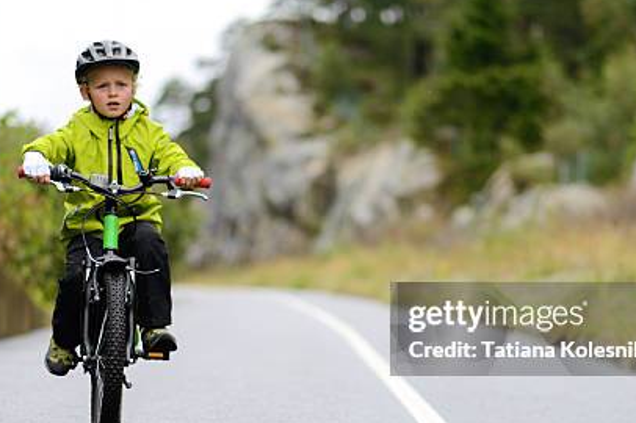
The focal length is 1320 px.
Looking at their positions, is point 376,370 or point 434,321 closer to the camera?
point 376,370

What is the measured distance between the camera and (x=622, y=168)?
38765mm

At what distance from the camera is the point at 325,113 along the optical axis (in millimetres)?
67364

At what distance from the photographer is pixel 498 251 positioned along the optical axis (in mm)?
24454

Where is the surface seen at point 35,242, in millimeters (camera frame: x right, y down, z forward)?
(-3949, 427, 18440)

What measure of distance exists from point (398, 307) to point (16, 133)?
26.9 feet

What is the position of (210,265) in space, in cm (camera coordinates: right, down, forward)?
(-606, 305, 7460)

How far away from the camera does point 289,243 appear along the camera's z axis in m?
65.4

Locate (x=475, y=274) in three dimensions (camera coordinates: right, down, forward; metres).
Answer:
(2.75, 1.11, 23.12)

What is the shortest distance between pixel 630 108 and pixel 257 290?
13.2 m

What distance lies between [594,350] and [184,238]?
23.8 meters

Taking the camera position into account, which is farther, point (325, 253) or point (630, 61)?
point (325, 253)

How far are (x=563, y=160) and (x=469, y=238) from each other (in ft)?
45.8

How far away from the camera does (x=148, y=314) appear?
6.90 m

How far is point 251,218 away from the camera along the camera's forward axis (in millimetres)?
70028

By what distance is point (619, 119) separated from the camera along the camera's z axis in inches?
1670

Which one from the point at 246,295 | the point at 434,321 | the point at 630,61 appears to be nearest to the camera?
the point at 434,321

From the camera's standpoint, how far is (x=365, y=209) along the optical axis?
5318 centimetres

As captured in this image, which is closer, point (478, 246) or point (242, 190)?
point (478, 246)

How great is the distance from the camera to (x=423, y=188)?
167 ft

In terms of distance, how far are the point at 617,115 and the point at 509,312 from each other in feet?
87.5

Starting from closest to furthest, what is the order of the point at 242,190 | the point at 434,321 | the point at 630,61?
1. the point at 434,321
2. the point at 630,61
3. the point at 242,190

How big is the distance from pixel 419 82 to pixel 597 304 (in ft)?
158
